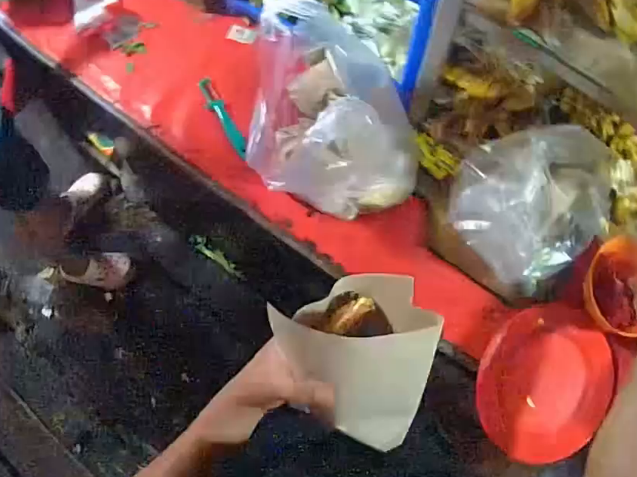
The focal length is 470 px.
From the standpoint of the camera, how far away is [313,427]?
1.460 ft

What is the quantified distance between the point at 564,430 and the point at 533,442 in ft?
0.18

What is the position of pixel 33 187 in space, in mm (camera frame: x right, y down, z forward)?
(-1054, -163, 1518)

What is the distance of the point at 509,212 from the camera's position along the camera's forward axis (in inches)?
20.96

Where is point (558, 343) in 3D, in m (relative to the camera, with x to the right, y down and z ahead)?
(0.348, 0.161, 0.614)

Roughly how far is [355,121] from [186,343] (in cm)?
129.1

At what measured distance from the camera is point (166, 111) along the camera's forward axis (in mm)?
735

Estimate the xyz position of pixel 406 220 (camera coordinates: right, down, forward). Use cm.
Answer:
(13.3, -2.5, 70.4)

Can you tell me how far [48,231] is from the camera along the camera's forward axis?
1.52m

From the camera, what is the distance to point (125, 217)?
1.55 metres

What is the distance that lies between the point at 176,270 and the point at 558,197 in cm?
127.8

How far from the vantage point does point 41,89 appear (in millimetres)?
1495

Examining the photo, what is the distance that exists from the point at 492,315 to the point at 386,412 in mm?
306

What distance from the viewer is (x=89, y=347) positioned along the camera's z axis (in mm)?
1512

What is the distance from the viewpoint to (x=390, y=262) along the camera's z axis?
669 millimetres

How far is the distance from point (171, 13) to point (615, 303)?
0.92 metres

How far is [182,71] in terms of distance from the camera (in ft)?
2.50

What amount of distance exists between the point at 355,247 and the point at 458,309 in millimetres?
172
